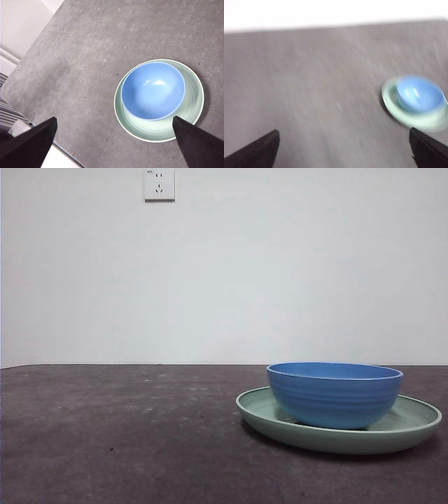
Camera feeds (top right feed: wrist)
Find the distance between the bowl @ 420,95 and the camera.
56.1 cm.
Of the plate @ 433,118 and pixel 260,65, is the latter farther from the camera? (Y/N)
Y.
Give me the range from the camera to pixel 431,167.
9.2 cm.
Which lies at the greater depth: pixel 266,53 or pixel 419,48?
Pixel 419,48.
If I'm looking through this camera, how far away is pixel 260,21?
76.4 cm.
depth from camera for pixel 382,105
54.3 cm.
From this vantage point, how far off is pixel 370,106?
53.5 cm.
What's the as-the-crow-flies distance from the bowl @ 420,95 to the plate @ 433,118?
7.6 cm.
